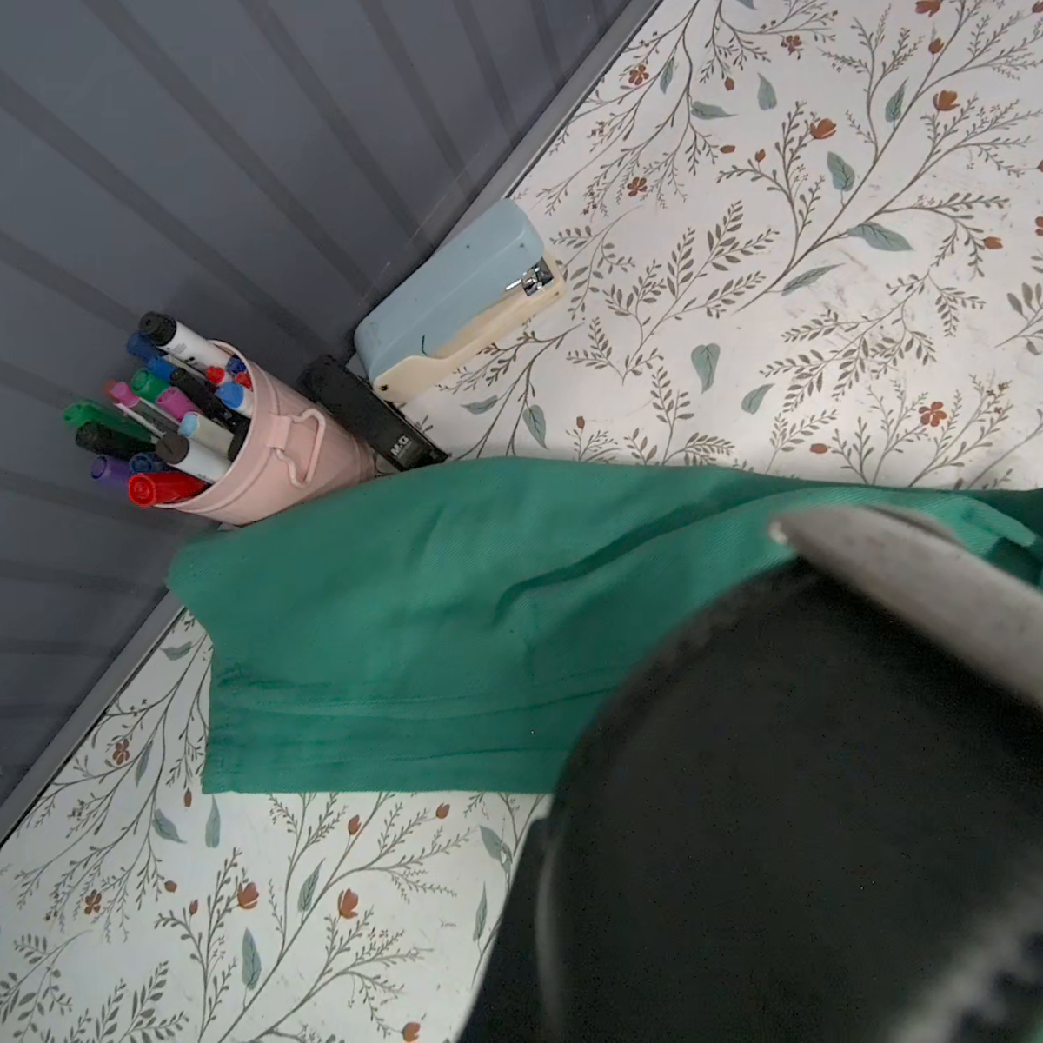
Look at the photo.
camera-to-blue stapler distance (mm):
377
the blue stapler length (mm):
141
